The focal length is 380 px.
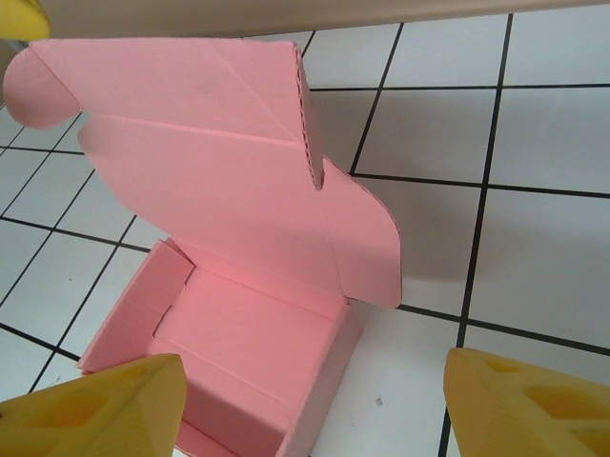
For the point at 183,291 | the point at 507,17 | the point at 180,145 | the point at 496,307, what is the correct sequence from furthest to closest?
the point at 507,17 > the point at 183,291 > the point at 496,307 > the point at 180,145

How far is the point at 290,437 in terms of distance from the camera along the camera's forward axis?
18.0cm

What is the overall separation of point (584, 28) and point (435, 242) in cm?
23.3

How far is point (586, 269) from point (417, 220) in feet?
0.336

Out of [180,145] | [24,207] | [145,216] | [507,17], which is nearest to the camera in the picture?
[180,145]

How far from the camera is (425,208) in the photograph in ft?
0.886

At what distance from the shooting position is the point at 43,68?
170mm

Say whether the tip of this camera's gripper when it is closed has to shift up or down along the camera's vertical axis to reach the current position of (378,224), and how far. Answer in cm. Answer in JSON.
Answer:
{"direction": "up", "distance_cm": 3.8}

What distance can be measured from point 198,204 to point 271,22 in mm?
364

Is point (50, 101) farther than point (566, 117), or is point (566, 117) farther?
point (566, 117)

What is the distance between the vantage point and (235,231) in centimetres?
21.0

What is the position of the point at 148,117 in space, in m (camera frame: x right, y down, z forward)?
(-0.067, -0.049, 0.160)

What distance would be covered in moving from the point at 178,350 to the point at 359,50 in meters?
0.330

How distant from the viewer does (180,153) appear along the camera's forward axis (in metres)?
0.170

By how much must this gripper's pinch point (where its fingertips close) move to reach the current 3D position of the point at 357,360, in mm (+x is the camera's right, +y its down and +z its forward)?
(31, 44, 138)

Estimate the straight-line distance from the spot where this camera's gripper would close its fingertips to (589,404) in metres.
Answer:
0.055

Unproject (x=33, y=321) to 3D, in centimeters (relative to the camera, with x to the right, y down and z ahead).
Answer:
(-24.2, 7.9, 33.2)

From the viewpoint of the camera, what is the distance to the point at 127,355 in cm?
26.5

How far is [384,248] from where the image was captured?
153mm

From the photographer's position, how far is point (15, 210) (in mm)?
429

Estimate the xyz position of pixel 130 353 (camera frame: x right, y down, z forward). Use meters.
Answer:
(-0.125, 0.087, 0.268)

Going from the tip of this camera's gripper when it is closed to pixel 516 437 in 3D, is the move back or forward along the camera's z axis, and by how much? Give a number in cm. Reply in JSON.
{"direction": "back", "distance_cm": 3.0}

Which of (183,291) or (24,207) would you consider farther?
(24,207)

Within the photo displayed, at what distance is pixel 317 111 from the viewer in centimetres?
35.7

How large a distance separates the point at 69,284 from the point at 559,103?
437 mm

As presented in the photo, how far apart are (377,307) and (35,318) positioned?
0.993 feet
